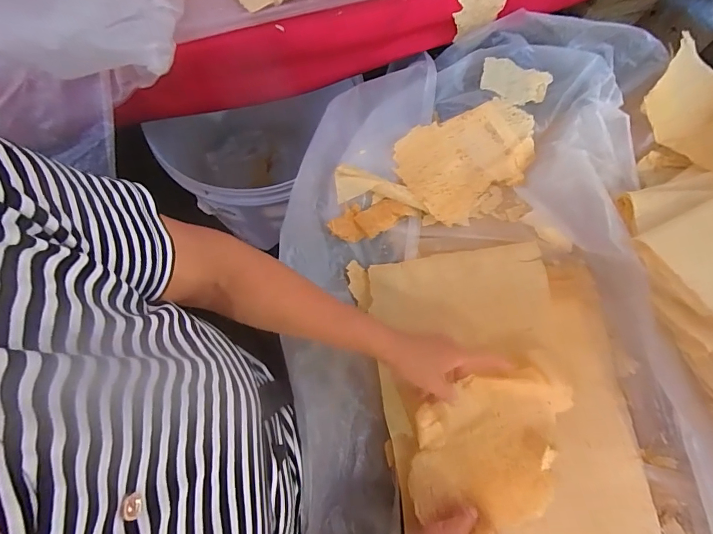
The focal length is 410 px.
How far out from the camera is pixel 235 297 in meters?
0.418

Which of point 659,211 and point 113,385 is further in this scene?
point 659,211

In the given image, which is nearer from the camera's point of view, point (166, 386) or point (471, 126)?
point (166, 386)

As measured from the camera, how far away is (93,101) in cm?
57.3

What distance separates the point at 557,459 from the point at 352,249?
39.0 cm

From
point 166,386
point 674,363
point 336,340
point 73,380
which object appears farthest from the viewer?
point 674,363

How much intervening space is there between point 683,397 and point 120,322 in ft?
2.073

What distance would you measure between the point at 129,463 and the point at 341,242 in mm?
420

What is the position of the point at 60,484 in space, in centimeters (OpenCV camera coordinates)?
(-13.1, 9.6, 18.5)

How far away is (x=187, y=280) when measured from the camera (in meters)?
0.344

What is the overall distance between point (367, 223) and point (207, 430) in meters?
0.385

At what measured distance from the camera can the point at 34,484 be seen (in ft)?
0.575

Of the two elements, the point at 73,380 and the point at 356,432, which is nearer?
the point at 73,380

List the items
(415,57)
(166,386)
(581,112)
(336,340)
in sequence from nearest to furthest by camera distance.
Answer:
(166,386) → (336,340) → (581,112) → (415,57)

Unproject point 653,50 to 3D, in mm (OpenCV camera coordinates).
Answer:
(509, -371, 682)

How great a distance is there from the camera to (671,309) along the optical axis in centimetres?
50.5

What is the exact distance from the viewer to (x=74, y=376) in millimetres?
197

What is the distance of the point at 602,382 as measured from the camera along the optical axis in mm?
563

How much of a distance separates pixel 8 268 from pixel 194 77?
0.555 meters

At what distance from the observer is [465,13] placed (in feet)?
2.139

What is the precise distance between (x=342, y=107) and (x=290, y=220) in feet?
0.754

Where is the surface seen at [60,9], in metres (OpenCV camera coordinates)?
(-0.376, -0.328, 0.514)

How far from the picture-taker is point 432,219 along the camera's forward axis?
0.624 m
